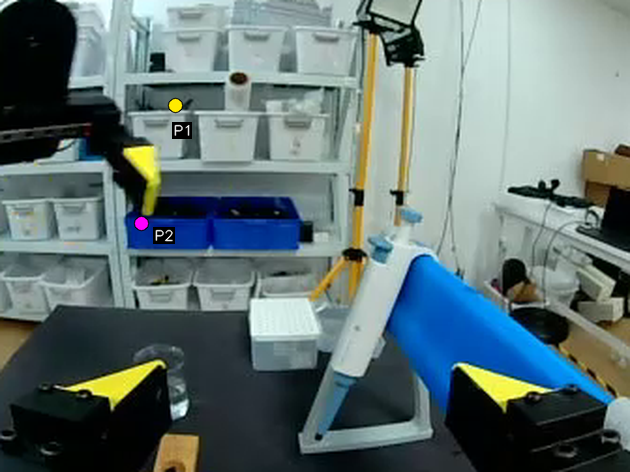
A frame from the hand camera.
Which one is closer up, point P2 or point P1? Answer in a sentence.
Between point P2 and point P1, the one that comes first in depth is point P2.
